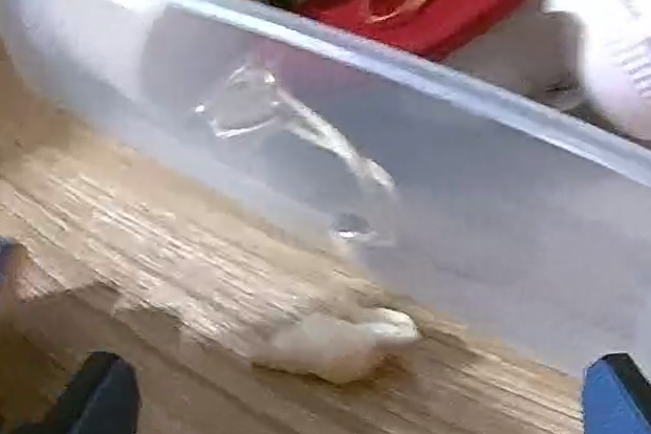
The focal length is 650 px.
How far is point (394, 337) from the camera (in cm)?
13.7
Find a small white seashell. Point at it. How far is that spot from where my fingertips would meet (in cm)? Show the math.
Where the fingertips would meet: pixel (362, 374), depth: about 12.9 cm
Small white seashell: pixel (331, 338), depth: about 13.9 cm
Forward = object depth - fingertip depth = 13.9 - 12.9 = 1.0 cm
Right of the fingertips: about -0.7 cm
Down from the fingertips: about -0.6 cm
Total distance = sqrt(forward^2 + right^2 + down^2) = sqrt(1.0^2 + (-0.7)^2 + (-0.6)^2) = 1.4 cm
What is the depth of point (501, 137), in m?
0.100
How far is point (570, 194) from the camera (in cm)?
10.0
